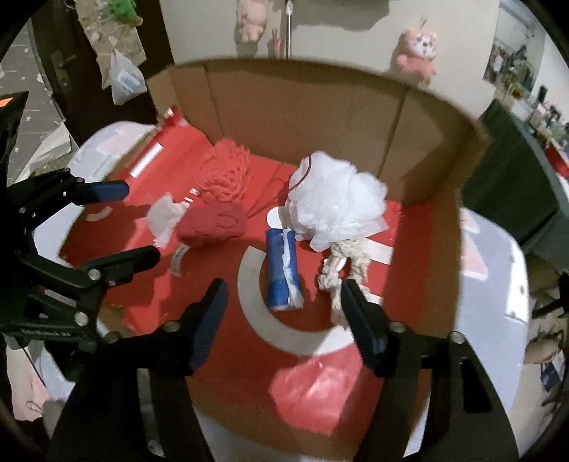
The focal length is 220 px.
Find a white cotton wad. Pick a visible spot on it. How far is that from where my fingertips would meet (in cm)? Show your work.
Where the fingertips would meet: at (284, 287), depth ~ 12.9 cm
White cotton wad: at (338, 203), depth ~ 16.9 cm
Forward = object depth - fingertip depth = 16.9 - 12.9 = 4.0 cm
Right of the fingertips ~ 4.3 cm
Down from the fingertips ~ -5.5 cm
Distance = sqrt(forward**2 + right**2 + down**2) = sqrt(4.0**2 + 4.3**2 + (-5.5)**2) = 8.0 cm
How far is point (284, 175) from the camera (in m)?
0.264
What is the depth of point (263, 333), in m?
0.171
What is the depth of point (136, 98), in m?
0.897
